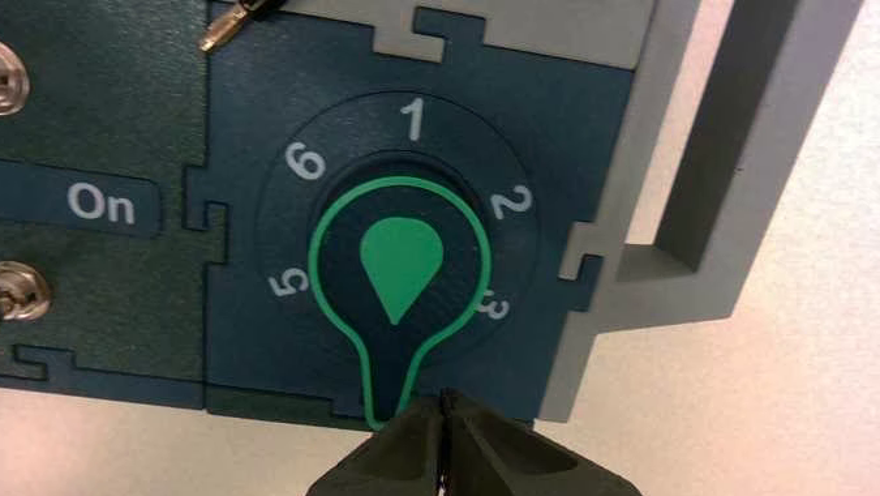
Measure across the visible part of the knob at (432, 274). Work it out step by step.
Physical size ≈ 4.1 cm
Endpoints: (329, 319), (491, 250)
Size in the image = √((491 - 329)² + (319 - 250)²) = 176 px
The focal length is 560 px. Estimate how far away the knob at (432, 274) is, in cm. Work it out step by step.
Distance from the camera = focal length · physical size / size in the image = 560 · 4.1 / 176 = 13.0 cm
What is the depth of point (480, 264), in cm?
12.7
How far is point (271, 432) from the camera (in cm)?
27.4
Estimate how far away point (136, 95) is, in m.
0.13
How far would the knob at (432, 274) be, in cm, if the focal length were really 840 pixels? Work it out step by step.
Distance from the camera = focal length · physical size / size in the image = 840 · 4.1 / 176 = 19.6 cm
